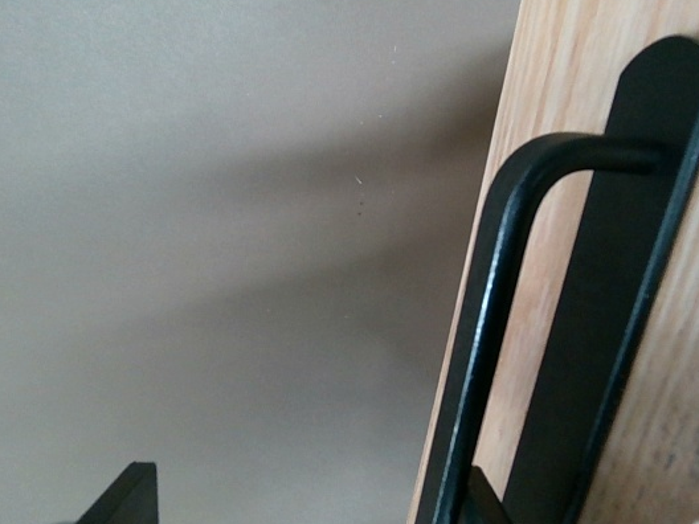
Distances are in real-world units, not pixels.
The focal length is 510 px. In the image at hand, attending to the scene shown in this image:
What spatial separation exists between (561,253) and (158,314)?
11.74 inches

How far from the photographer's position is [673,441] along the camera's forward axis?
0.389ft

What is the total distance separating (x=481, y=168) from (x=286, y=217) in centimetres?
14.4

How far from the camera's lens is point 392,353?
0.415 meters

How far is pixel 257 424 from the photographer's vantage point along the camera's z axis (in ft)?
1.366

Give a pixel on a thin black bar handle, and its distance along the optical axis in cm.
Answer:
(482,343), 11.2 cm

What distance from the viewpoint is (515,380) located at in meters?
0.173

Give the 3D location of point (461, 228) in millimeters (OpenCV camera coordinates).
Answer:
(83, -25, 387)

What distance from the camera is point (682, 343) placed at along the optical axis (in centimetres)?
11.8

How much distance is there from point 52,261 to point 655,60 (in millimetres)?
355

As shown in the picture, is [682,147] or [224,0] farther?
[224,0]

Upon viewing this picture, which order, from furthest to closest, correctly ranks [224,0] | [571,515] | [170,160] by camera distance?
[170,160] > [224,0] > [571,515]

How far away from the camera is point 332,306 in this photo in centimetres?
39.1

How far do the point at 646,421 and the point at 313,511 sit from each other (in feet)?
1.309

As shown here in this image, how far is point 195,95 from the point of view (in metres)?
0.325

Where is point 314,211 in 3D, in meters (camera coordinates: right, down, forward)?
(-0.025, -0.036, 0.364)

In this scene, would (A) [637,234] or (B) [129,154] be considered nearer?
(A) [637,234]

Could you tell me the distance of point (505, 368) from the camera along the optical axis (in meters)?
0.180
